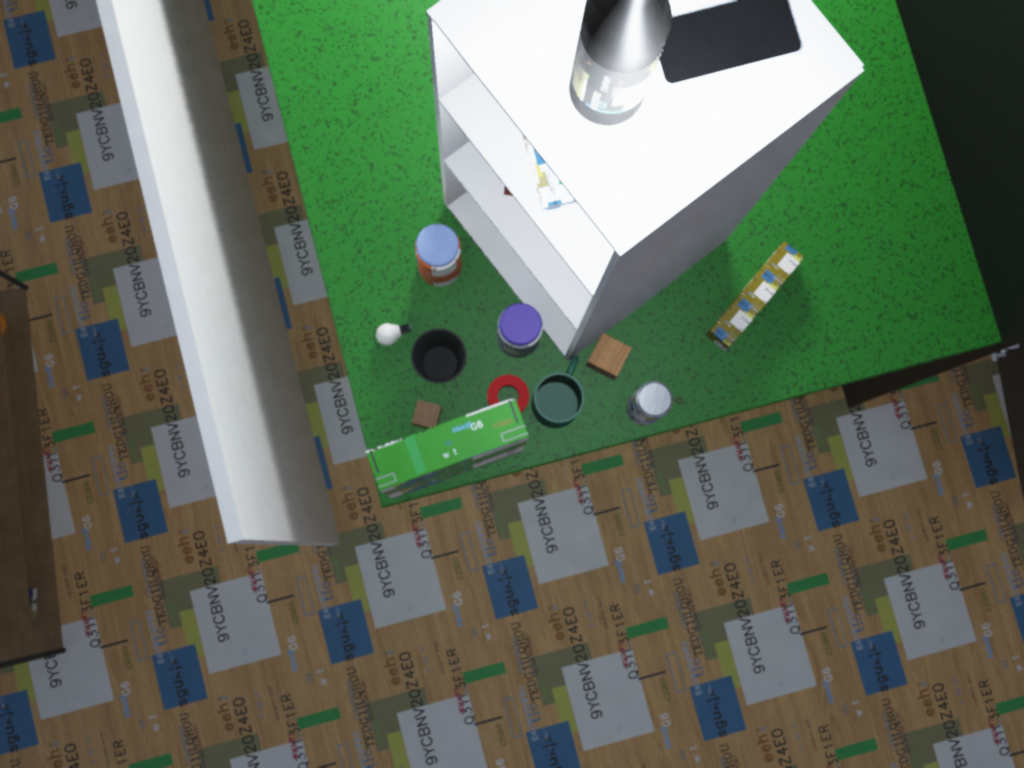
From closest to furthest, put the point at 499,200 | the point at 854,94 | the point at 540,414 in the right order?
the point at 499,200 → the point at 540,414 → the point at 854,94

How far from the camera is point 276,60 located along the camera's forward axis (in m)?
2.106

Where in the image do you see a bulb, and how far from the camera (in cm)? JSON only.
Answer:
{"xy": [391, 333], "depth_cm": 202.7}

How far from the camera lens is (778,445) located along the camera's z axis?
293.8 centimetres

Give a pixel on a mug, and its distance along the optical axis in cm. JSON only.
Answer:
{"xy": [558, 398], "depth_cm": 204.9}

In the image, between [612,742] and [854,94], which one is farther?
[612,742]

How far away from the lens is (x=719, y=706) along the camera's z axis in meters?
2.867

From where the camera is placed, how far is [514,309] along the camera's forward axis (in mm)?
1942

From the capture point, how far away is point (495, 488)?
291.0 cm

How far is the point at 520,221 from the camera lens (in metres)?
1.823

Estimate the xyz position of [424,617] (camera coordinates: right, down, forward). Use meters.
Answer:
(-0.186, 0.496, 2.872)

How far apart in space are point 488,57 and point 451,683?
1.799 metres

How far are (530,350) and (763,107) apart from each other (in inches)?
29.13

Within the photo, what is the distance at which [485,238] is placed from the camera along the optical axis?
2072mm

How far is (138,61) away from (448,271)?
0.516 m

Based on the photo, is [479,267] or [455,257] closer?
[455,257]

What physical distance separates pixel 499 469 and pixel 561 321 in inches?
9.61

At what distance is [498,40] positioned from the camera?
1339mm

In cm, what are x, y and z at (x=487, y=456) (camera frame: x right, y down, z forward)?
(-3.4, 9.9, 184.8)
